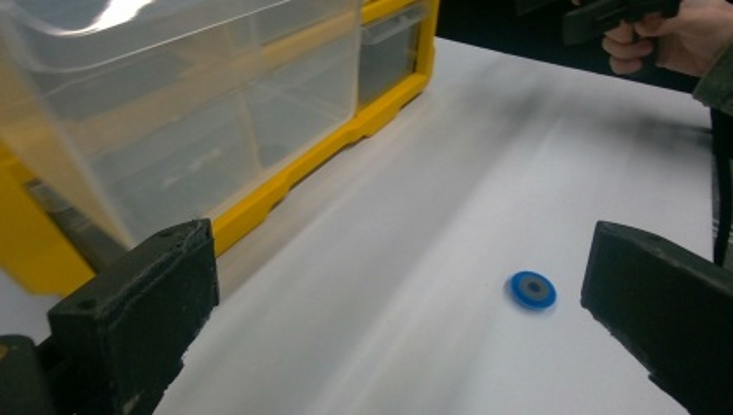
<question>If you stretched a string from the organiser located at column 230, row 83 straight to the small blue disc located at column 533, row 289, how long would it be? Reply in plain English.</question>
<answer>They're about 23.1 cm apart.</answer>
<question>will need to grip the small blue disc located at column 533, row 289, how wide is it
Reply in plain English.</question>
<answer>Looks like 2.7 cm.</answer>
